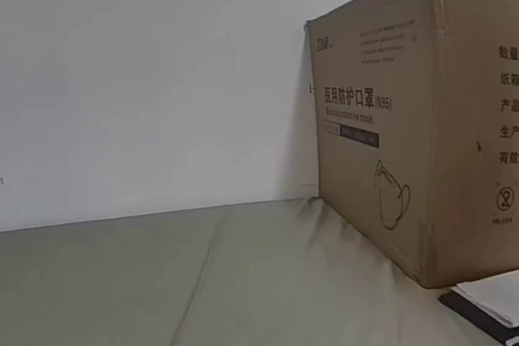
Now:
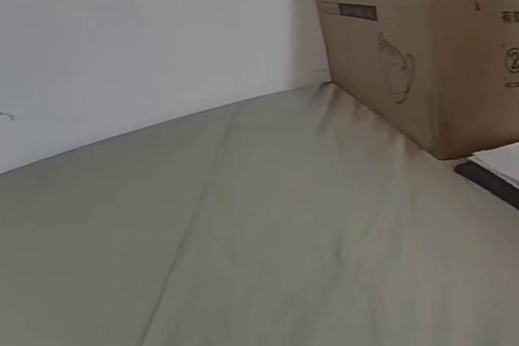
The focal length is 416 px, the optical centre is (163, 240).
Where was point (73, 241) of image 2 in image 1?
[56, 323]
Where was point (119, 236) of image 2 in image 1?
[105, 327]
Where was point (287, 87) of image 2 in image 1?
[276, 197]
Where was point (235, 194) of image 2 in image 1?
[226, 301]
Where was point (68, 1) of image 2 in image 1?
[81, 77]
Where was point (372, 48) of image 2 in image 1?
[369, 172]
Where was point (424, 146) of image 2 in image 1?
[409, 273]
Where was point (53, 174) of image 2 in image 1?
[36, 247]
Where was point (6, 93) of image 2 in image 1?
[1, 155]
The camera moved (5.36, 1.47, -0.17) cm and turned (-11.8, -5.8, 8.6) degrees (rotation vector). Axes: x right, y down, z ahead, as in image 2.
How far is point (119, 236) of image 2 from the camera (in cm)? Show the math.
Match in image 1: (105, 327)
Lens distortion: small
With the camera's turn undone = (105, 327) rotated by (11.8, 5.8, -8.6) degrees = (155, 244)
Shift in x = 155 - 119 = 36 px
Pixels from centre = 155 - 163 = -8 px
Depth = (focal length * move right - pixels from centre * move ahead) / shift = (416 * 5.36 - (-8) * (-0.17)) / 36 = (2229.76 - 1.36) / 36 = 2228.4 / 36 = 61.9 cm
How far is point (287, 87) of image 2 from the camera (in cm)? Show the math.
Match in image 1: (276, 197)
Lens distortion: too large to triangulate
Depth by eye ~ 108.1 cm
